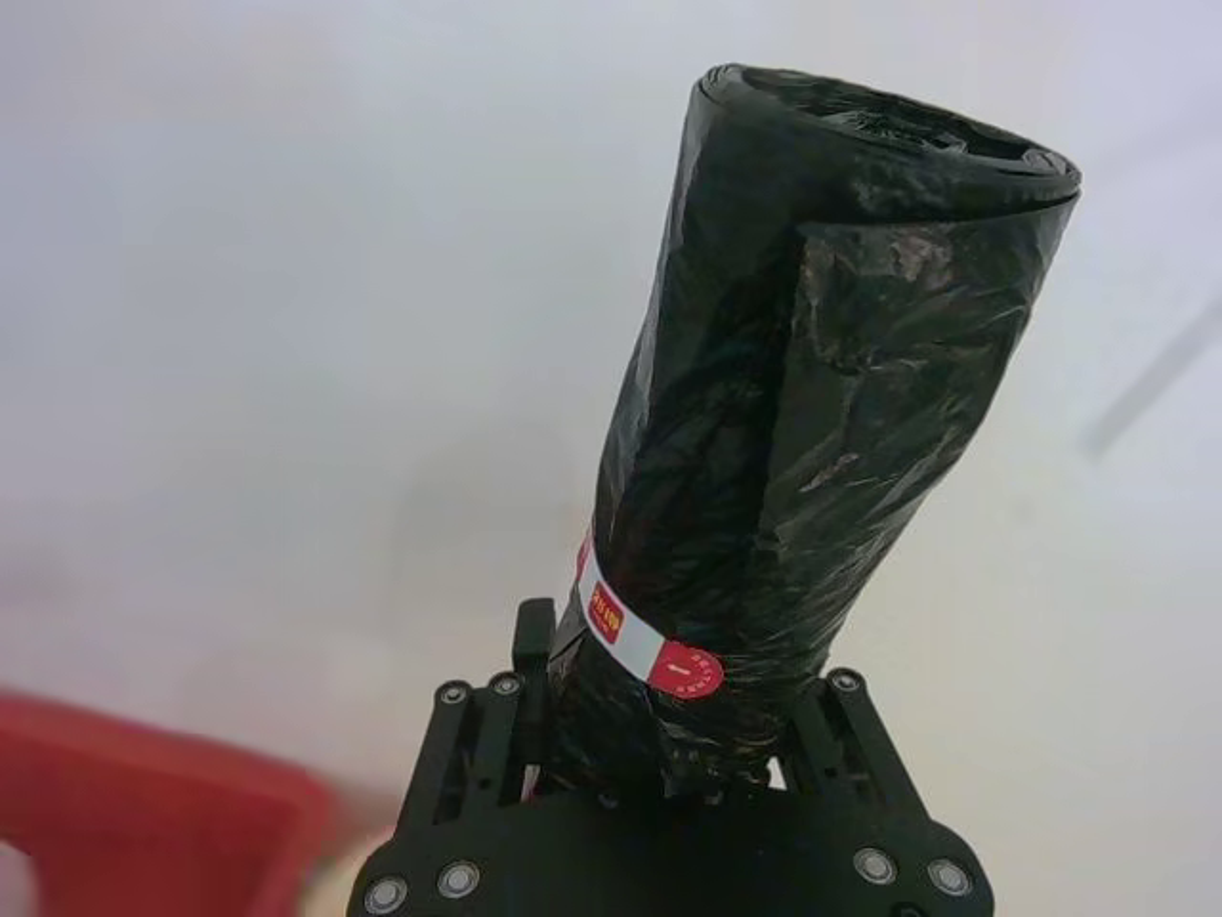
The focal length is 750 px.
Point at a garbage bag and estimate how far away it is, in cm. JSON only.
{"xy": [860, 243], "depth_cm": 6.9}
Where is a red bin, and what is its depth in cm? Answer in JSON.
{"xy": [138, 820], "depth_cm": 31.4}
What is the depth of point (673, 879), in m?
0.098
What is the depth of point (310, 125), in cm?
19.4
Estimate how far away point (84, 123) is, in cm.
19.9
